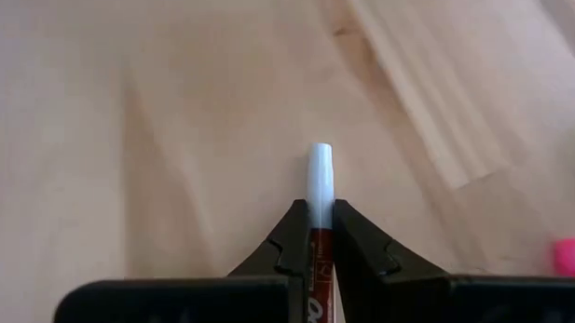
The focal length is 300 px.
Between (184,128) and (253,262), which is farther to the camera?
(184,128)

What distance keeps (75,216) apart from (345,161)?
0.327ft

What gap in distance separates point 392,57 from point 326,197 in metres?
0.070

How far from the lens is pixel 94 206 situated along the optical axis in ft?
0.357

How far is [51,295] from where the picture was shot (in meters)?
0.101

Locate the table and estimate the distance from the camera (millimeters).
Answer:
[130, 133], 116 millimeters

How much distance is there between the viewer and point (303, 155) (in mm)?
114

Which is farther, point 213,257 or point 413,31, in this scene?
point 413,31

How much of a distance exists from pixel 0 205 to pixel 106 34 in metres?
0.076

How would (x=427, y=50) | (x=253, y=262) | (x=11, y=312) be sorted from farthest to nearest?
(x=427, y=50) → (x=11, y=312) → (x=253, y=262)

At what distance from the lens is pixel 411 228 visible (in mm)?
108

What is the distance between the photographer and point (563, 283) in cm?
3.5

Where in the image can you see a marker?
(321,180)

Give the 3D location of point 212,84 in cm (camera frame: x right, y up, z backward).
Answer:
(-3.0, 3.1, -12.1)

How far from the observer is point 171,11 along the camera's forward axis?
5.10 inches

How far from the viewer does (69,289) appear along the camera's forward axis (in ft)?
0.334

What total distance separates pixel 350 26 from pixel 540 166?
0.309 ft

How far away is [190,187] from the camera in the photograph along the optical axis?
111 millimetres

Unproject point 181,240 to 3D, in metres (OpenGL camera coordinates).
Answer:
(-0.037, -0.028, -0.106)
